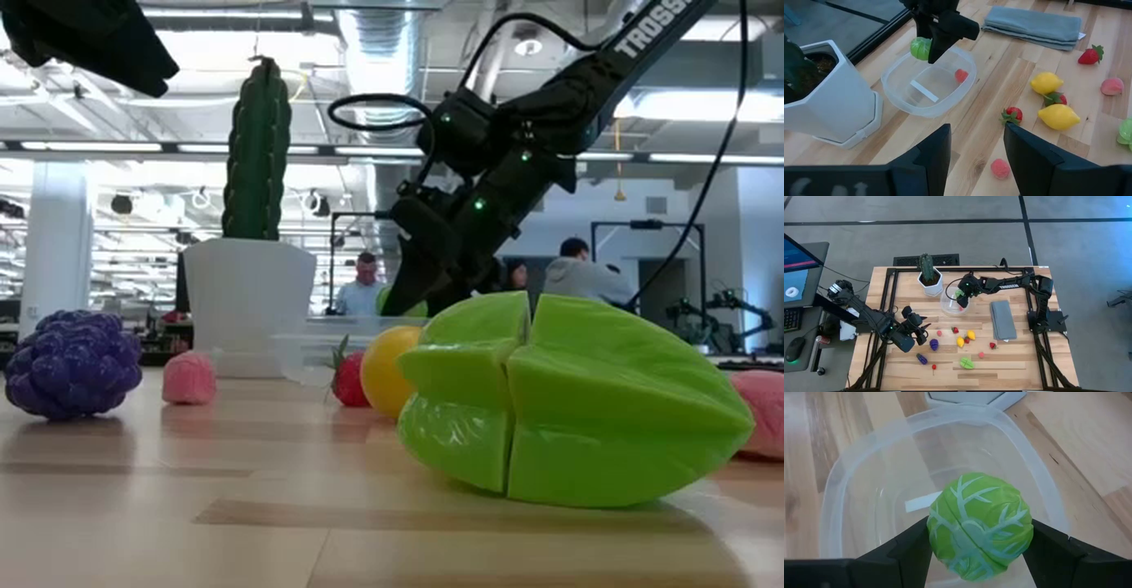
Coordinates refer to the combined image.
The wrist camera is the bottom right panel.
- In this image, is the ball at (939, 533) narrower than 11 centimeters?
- Yes.
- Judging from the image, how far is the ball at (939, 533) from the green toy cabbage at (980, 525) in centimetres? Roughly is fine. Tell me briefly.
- Somewhere around 2 centimeters.
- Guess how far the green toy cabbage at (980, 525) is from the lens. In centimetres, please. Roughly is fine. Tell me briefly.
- I'd say 7 centimeters.
